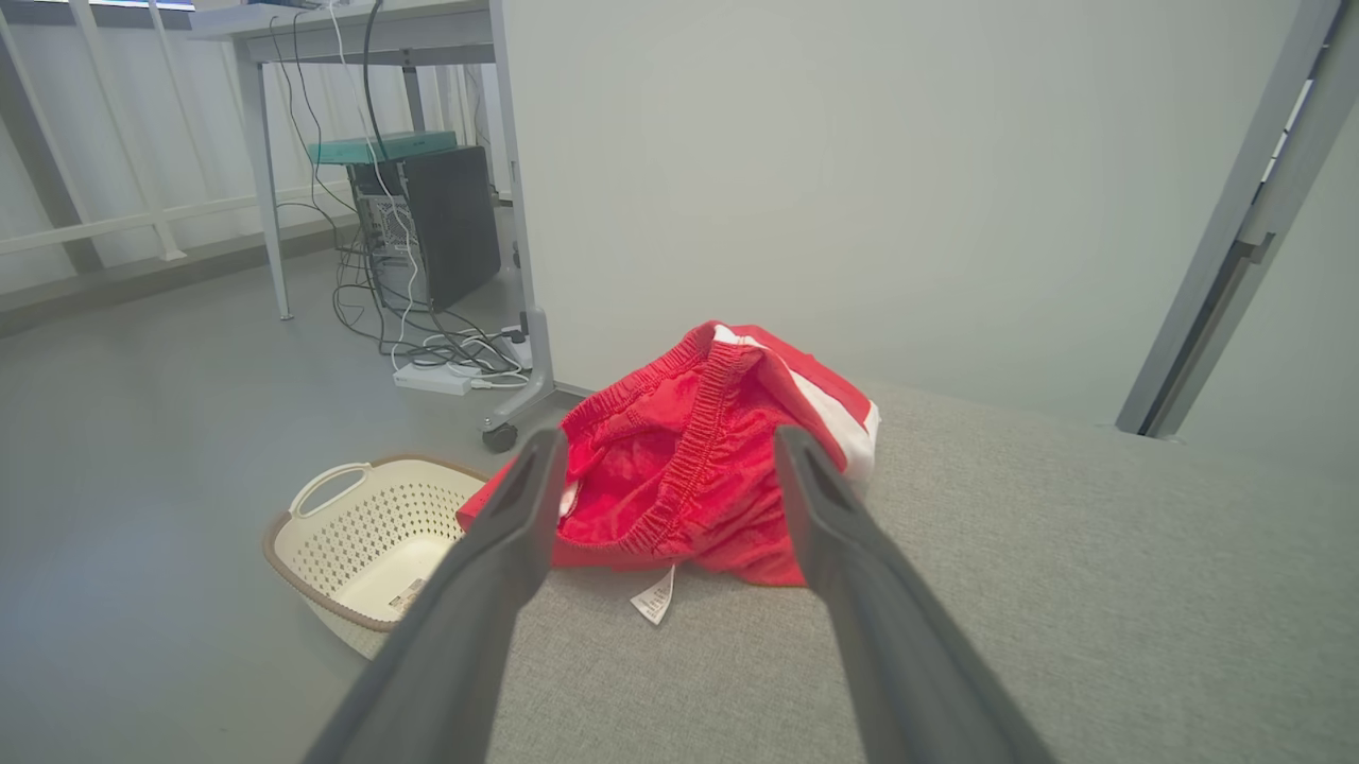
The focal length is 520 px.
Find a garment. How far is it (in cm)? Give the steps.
Location: (691, 455)
Opposite edges: (706, 568), (728, 325)
Apparent size = √((728 − 706)² + (568 − 325)²) = 244 px
Real size ≈ 13.1 cm
Distance = focal length × real size ÷ apparent size = 520 × 13.1 ÷ 244 = 27.9 cm
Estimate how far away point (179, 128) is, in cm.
141.0
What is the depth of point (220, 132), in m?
1.50
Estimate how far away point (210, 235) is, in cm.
160.1
